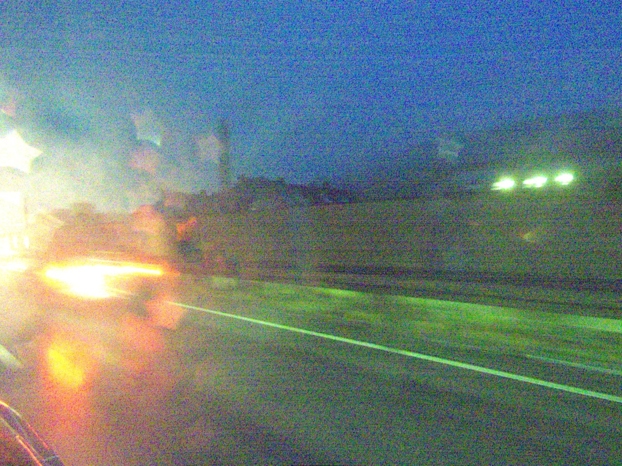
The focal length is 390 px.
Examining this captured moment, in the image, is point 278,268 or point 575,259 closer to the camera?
point 575,259

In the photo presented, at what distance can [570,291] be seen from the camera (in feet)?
14.9

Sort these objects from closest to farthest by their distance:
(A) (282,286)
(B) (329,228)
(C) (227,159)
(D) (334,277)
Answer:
(D) (334,277) < (B) (329,228) < (A) (282,286) < (C) (227,159)

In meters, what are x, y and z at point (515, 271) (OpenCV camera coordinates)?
(3.20, 0.58, 5.94)

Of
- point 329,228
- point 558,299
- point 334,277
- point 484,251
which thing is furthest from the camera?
point 329,228

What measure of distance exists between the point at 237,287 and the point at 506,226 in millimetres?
6824

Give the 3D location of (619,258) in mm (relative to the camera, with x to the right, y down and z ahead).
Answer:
(4159, 336, 5076)

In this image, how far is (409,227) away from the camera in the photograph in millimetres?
7265

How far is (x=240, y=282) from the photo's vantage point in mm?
10770

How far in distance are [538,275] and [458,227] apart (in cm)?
143

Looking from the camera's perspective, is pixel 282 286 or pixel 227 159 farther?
pixel 227 159

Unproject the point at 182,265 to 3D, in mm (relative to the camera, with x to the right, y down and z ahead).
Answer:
(-2355, 576, 7217)

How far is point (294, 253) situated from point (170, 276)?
3.14 m

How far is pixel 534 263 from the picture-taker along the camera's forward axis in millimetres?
5765

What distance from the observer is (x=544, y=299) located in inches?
189

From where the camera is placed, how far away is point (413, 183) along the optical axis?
7107 millimetres

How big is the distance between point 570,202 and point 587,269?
0.94 meters

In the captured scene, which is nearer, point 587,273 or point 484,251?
point 587,273

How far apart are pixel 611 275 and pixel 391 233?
350 centimetres

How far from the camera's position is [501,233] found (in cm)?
610

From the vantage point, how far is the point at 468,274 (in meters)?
6.44

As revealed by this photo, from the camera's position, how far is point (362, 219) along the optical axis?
26.1 ft

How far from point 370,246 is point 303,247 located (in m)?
1.94
